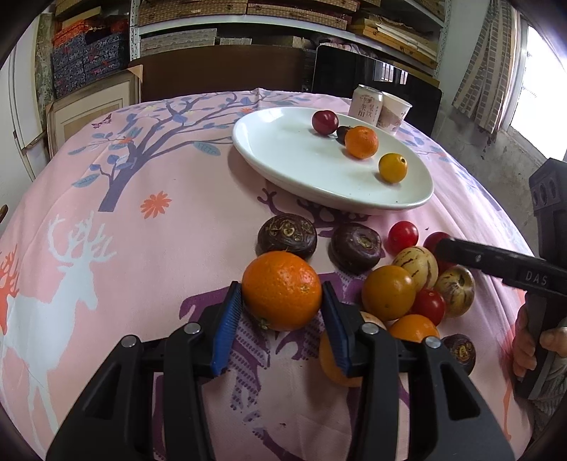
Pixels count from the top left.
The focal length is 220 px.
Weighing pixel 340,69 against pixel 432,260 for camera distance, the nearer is pixel 432,260.
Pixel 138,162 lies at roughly twenty-two centimetres from the camera.
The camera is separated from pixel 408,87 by ninety-three centimetres.
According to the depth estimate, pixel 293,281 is ten centimetres from the camera.
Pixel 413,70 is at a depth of eighty-nine centimetres.
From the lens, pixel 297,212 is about nineteen centimetres away.
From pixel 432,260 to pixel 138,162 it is thirty-three centimetres.
